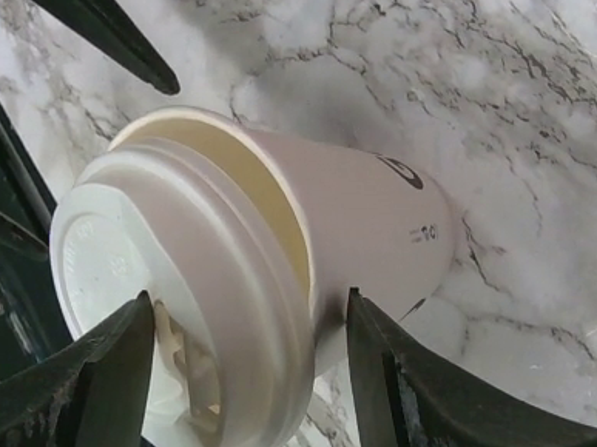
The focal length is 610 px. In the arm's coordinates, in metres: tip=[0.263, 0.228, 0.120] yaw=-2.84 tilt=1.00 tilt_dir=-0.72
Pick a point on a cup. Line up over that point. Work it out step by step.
Cup: at (247, 228)
Going straight down, the gripper lands at: (249, 311)
Gap right in the picture: about 0.010 m
Gap up in the picture: about 0.021 m
Picture right, in the arm's axes = (cos(yaw), sin(yaw)) = (cos(-2.84), sin(-2.84)) = (-0.955, -0.297)
Picture up, in the arm's axes = (-sin(yaw), cos(yaw)) = (0.297, -0.955)
Move = gap right * picture right + gap up * picture up = 0.010 * (-0.955, -0.297) + 0.021 * (0.297, -0.955) = (-0.003, -0.023) m
Target = tip + move = (0.263, 0.228) + (-0.003, -0.023) = (0.260, 0.205) m
Distance to move = sqrt((-0.003)^2 + (-0.023)^2) = 0.023 m
Lined up already (within 0.02 m)? 0.023 >= 0.02, so no
